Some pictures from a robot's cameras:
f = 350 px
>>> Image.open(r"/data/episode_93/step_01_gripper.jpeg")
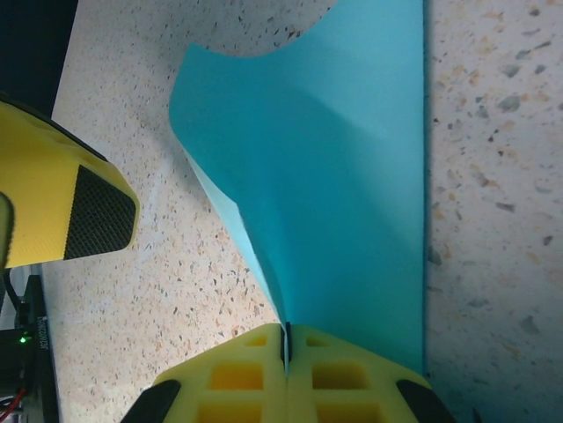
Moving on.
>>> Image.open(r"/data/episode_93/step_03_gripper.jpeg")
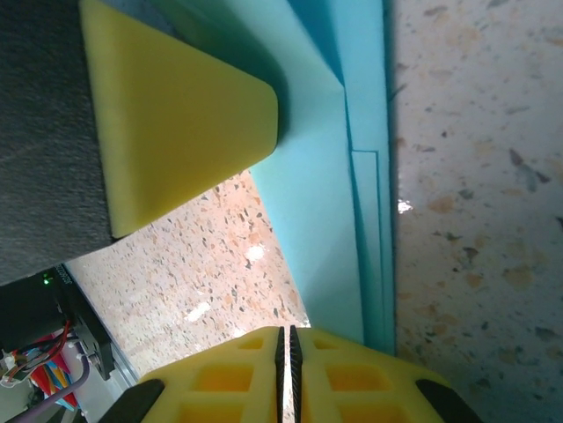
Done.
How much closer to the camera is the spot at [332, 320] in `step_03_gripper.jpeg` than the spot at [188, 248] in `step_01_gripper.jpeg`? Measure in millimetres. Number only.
72
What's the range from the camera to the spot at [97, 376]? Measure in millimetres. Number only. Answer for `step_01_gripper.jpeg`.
227
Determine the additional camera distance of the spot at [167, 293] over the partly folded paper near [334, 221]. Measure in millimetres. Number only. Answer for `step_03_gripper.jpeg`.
93
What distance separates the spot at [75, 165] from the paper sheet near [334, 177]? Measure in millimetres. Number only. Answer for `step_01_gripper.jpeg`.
77
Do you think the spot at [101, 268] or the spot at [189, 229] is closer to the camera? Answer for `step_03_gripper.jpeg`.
spot at [189, 229]
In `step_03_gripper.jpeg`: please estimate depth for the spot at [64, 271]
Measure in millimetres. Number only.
348
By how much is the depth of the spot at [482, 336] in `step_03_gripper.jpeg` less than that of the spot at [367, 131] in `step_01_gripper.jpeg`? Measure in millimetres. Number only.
30
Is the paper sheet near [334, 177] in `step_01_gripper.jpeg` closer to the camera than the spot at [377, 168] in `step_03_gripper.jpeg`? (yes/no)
no
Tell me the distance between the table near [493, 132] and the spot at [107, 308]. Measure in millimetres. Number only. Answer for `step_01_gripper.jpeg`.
236
